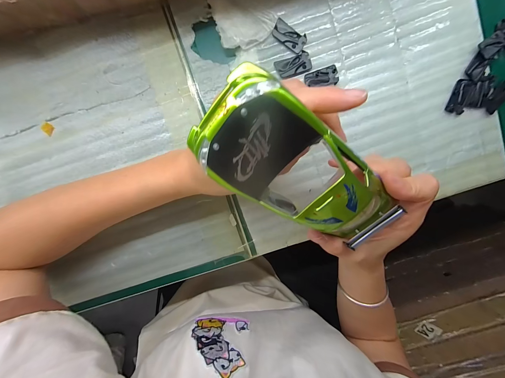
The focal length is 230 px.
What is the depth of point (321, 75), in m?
0.226
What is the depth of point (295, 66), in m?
0.224
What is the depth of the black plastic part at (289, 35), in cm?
22.4
